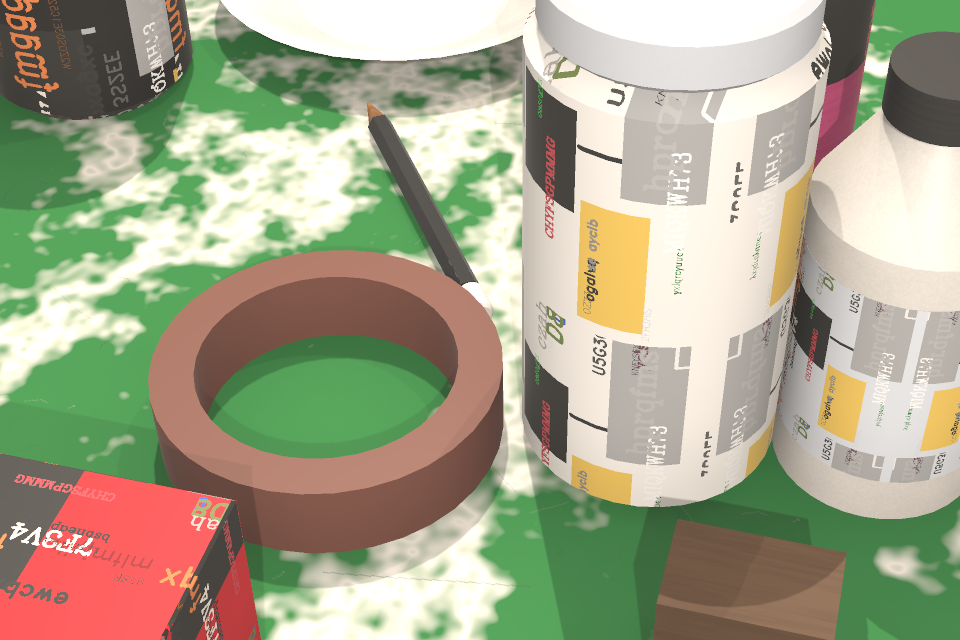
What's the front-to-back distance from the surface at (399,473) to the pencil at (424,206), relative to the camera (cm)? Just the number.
11.2
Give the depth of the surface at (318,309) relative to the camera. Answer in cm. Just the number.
48.9
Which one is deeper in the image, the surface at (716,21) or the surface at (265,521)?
surface at (265,521)
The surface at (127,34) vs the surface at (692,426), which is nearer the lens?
surface at (692,426)
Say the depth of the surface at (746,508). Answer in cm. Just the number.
44.0
